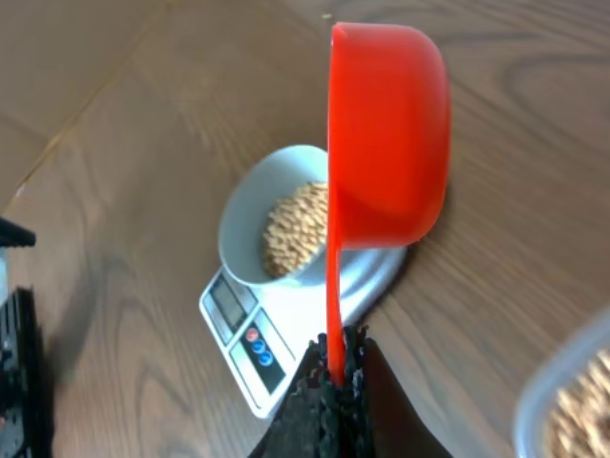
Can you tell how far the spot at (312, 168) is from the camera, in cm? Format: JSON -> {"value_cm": 36.2}
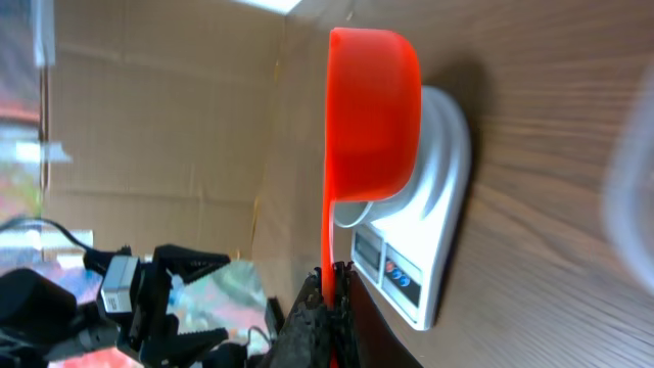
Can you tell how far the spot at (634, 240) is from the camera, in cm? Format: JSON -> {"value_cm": 17.5}
